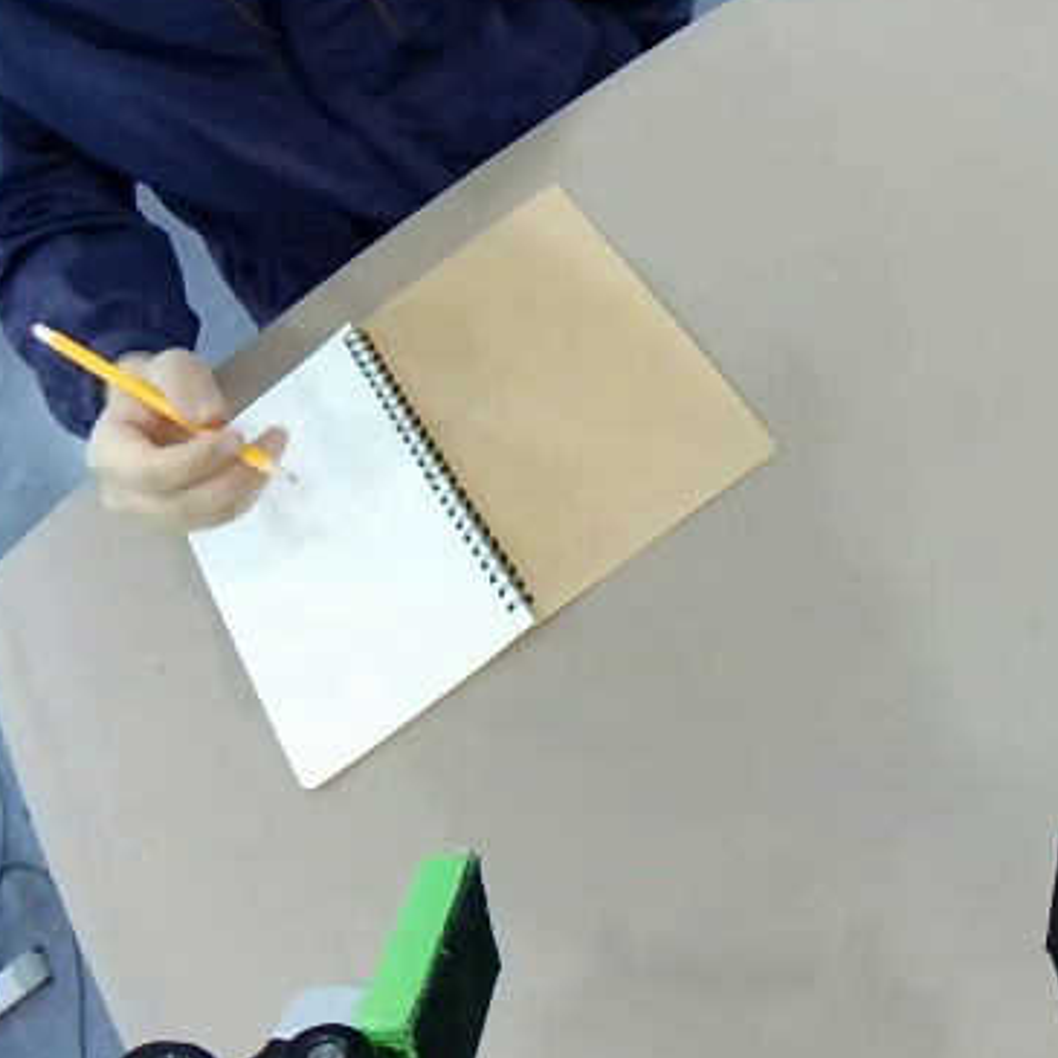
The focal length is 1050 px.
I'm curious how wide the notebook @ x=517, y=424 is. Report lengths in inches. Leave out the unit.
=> 11.0
